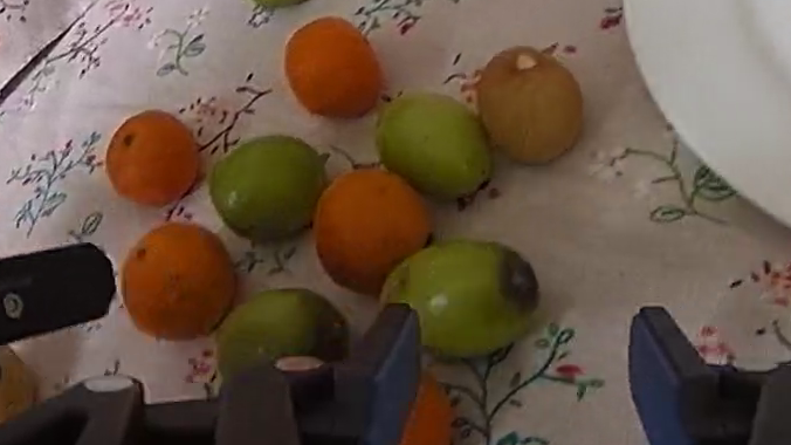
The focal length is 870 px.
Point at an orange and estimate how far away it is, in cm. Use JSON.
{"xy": [370, 219], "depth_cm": 21.2}
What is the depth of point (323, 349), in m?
0.20
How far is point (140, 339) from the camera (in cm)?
24.5
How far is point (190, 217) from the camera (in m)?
0.27
